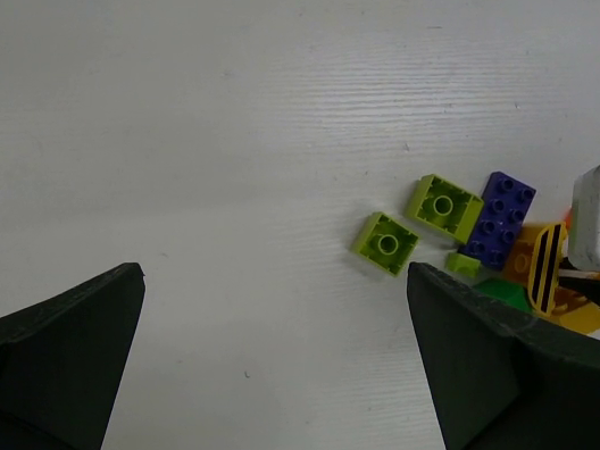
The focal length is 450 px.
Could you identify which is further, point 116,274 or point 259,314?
point 259,314

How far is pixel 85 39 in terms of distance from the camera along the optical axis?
11.26 inches

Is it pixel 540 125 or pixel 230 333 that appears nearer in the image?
pixel 230 333

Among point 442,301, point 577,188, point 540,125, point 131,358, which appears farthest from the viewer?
point 540,125

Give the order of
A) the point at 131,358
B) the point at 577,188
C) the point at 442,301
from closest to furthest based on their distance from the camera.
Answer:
the point at 442,301 → the point at 577,188 → the point at 131,358

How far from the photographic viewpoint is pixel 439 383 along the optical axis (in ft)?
0.397

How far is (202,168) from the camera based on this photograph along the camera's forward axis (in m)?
0.296

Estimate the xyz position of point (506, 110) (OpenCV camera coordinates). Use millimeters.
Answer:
(148, -82, 321)

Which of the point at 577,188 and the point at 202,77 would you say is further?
the point at 202,77

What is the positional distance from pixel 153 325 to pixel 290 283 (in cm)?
9.5

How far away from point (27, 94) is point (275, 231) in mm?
184

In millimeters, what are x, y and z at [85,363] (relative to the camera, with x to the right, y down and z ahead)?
(-53, 34, 108)

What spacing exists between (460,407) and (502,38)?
299 mm

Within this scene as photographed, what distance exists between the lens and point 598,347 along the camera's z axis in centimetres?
7.8

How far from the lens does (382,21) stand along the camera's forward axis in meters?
0.310

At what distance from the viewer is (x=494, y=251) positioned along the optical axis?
310 mm

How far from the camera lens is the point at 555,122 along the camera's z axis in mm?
326

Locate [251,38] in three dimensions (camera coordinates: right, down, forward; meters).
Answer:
(-0.033, -0.127, 0.299)

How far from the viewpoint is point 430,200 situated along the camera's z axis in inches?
11.64

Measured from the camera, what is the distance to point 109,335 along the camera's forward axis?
0.123 metres

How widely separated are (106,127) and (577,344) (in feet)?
0.941

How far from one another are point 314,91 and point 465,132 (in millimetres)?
112
